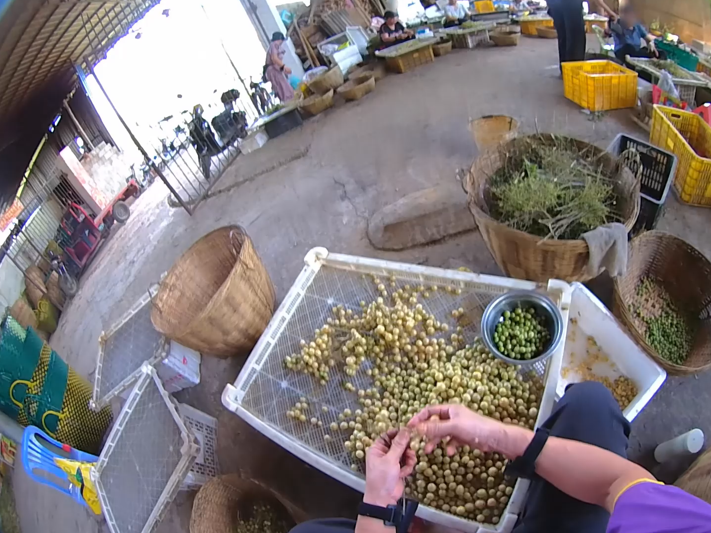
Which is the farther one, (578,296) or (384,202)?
(384,202)

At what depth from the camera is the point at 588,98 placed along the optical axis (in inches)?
54.24

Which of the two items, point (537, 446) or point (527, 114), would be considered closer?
point (537, 446)

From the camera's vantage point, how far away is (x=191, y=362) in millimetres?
1425

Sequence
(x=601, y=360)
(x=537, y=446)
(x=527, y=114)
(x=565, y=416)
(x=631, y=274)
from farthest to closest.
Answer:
1. (x=527, y=114)
2. (x=631, y=274)
3. (x=601, y=360)
4. (x=565, y=416)
5. (x=537, y=446)

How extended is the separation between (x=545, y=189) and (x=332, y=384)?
0.742 metres

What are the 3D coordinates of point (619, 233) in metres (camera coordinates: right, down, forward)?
(0.639, -0.086, 0.534)

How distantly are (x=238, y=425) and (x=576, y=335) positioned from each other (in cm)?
136.0

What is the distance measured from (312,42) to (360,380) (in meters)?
4.996

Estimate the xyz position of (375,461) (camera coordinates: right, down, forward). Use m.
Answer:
(0.023, 0.293, 0.390)

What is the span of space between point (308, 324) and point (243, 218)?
1.728 meters

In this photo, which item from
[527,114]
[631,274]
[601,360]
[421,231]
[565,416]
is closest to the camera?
[565,416]

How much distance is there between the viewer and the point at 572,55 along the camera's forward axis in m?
1.621

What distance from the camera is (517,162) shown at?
963 mm

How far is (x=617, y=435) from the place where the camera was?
279mm

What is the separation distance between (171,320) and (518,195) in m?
1.587

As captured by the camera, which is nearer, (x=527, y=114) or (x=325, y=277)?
(x=325, y=277)

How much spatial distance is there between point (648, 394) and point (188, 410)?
164.5 cm

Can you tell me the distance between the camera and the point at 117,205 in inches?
246.94

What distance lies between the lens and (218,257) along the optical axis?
1.530 metres

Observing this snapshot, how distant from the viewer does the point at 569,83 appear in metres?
1.494

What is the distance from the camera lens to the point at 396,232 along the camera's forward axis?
144.7 centimetres

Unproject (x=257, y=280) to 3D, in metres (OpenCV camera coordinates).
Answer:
(-0.409, 0.056, 1.227)
